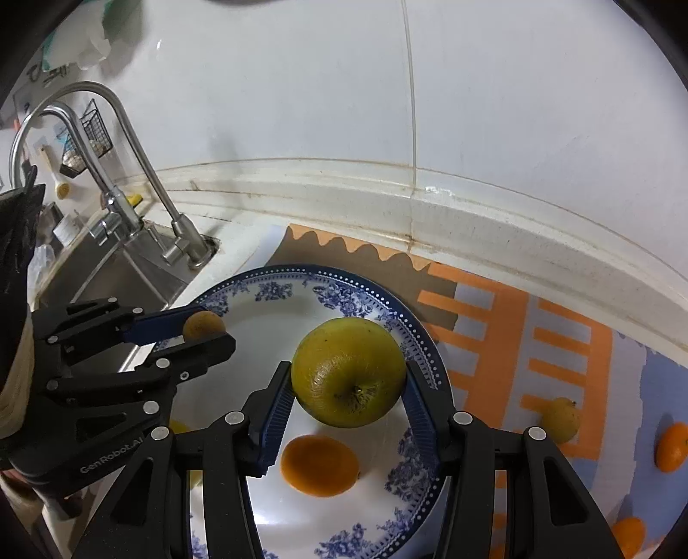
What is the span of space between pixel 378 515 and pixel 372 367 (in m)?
0.081

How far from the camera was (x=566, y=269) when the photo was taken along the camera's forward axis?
0.503 ft

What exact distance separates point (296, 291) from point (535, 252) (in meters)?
0.182

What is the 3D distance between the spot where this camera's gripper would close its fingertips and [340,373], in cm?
3.5

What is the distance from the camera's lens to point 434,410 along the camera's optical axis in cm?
8.1

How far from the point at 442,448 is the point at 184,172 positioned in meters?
0.441

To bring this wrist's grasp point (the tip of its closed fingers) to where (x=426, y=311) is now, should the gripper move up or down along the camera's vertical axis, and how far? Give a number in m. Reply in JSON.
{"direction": "up", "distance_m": 0.026}

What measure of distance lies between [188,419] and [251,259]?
152 millimetres

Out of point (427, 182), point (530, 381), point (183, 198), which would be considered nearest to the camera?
point (530, 381)

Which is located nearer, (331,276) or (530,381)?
(530,381)

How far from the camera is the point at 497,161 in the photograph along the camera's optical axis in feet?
0.467

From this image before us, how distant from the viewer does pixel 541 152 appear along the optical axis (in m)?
0.118

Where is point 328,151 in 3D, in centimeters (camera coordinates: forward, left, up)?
(20.4, 1.7, 12.4)

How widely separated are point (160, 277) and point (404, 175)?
0.305 meters

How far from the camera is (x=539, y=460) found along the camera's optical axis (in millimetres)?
49

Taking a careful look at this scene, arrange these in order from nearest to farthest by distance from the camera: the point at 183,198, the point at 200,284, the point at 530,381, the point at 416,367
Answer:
the point at 416,367 < the point at 530,381 < the point at 200,284 < the point at 183,198

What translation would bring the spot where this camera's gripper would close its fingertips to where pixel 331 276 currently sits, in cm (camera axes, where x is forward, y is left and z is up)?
(5.9, 1.3, 5.0)

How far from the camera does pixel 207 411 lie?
146 mm

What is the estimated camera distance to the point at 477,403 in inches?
5.18

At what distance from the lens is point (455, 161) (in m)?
0.160

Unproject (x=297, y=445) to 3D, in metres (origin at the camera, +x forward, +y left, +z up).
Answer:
(0.108, 0.024, -0.069)

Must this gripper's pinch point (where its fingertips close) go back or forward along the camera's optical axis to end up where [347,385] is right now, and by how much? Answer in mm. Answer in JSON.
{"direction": "back", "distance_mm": 33}

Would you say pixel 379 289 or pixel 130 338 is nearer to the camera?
pixel 130 338

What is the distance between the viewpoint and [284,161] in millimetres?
232

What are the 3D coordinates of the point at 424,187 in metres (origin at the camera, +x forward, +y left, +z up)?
(0.189, -0.059, 0.084)

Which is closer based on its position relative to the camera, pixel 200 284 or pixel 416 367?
pixel 416 367

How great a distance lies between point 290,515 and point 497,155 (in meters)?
0.251
